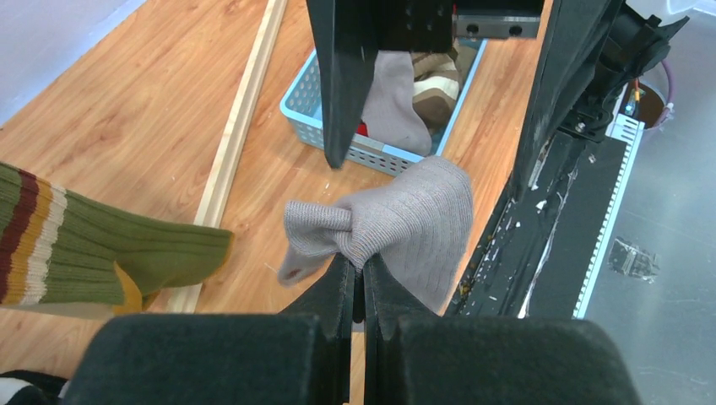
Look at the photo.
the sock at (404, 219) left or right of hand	Right.
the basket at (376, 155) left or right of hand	Right.
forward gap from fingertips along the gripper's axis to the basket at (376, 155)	10.5 in.
